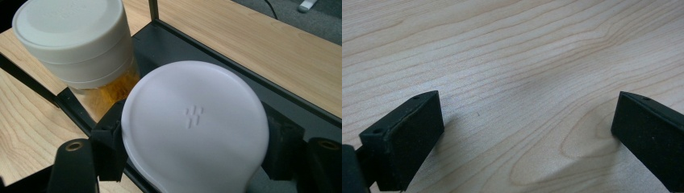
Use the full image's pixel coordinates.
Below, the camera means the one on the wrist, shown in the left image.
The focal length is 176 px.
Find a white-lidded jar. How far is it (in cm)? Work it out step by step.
Pixel: (195, 129)
Edge pixels: (122, 126), (268, 126)
Apparent size = 268 - 122 = 146 px
Real size ≈ 5.0 cm
Depth = focal length * real size / apparent size = 176 * 5.0 / 146 = 6.0 cm
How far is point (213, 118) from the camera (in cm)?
6.1
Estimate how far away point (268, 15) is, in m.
1.25
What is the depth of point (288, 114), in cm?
21.1
